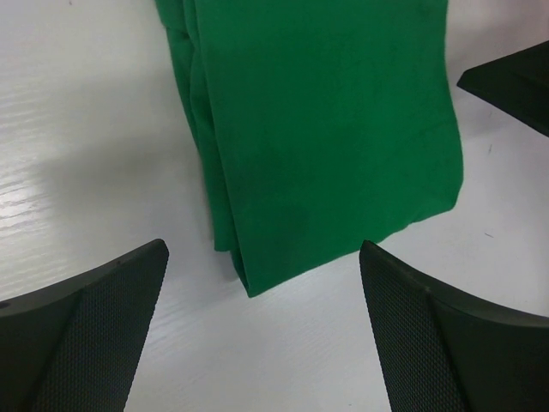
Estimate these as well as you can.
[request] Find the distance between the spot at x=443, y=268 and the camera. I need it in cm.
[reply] 34.9 cm.
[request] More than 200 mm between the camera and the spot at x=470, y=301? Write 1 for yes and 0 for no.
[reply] 0
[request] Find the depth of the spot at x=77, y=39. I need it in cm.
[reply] 17.8 cm.
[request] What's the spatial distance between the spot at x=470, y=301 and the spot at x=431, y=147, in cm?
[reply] 21.9 cm.
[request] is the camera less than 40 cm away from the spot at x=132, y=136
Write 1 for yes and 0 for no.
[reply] 1
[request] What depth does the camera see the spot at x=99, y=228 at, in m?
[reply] 0.194 m.
